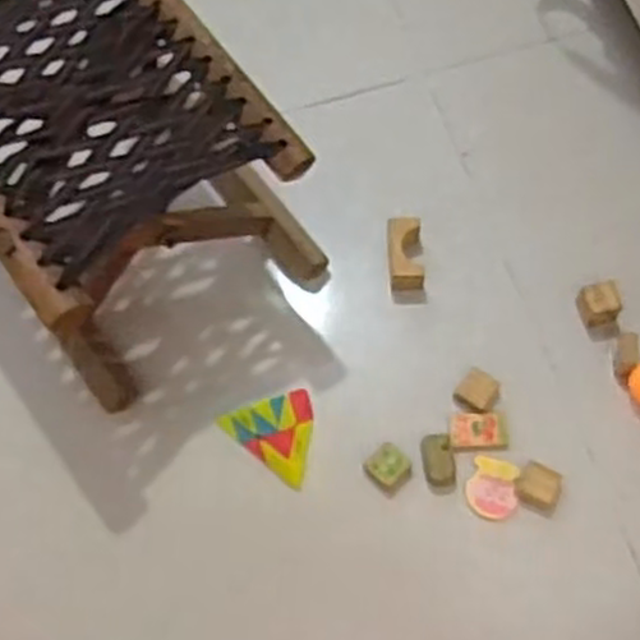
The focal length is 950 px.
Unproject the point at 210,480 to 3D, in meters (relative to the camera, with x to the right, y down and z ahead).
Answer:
(-0.094, 0.139, 0.817)

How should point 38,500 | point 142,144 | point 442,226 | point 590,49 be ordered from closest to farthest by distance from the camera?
point 142,144 < point 38,500 < point 442,226 < point 590,49

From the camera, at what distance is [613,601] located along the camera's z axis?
77.0cm

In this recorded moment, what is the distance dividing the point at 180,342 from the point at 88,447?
0.123m

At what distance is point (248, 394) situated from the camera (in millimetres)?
858

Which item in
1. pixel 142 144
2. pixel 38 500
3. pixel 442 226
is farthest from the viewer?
pixel 442 226

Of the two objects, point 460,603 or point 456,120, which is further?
point 456,120

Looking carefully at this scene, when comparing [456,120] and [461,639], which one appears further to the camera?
[456,120]

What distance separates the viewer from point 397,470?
81.1 cm

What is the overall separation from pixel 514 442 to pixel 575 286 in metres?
0.172

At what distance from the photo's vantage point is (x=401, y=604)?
777 millimetres

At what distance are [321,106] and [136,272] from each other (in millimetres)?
255

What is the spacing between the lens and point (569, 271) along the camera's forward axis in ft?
2.953

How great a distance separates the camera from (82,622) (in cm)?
77.7

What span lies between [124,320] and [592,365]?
16.98 inches

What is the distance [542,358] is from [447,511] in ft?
0.570

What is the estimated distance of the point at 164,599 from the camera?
2.571 ft

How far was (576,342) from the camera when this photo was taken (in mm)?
870

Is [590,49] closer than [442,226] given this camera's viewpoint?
No

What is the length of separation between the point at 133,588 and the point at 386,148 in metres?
0.485

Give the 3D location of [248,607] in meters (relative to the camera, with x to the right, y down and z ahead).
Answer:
(-0.059, 0.237, 0.778)

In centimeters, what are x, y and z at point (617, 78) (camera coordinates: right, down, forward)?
(31.5, -25.5, 99.3)

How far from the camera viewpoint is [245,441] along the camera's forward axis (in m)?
0.823
